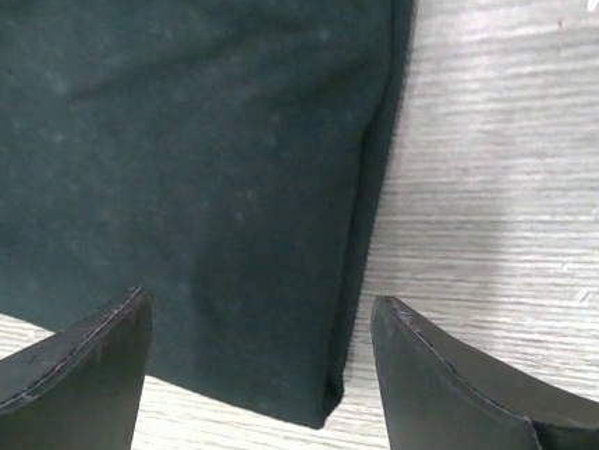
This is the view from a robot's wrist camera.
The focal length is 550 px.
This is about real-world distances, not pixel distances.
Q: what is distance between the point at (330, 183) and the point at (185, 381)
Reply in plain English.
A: Going straight from the point at (330, 183) to the point at (185, 381) covers 3.5 inches.
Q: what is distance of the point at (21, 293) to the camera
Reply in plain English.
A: The distance from the camera to the point at (21, 293) is 8.8 inches.
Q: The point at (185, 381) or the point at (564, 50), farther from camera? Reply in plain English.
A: Measured from the camera, the farther of the point at (185, 381) and the point at (564, 50) is the point at (185, 381).
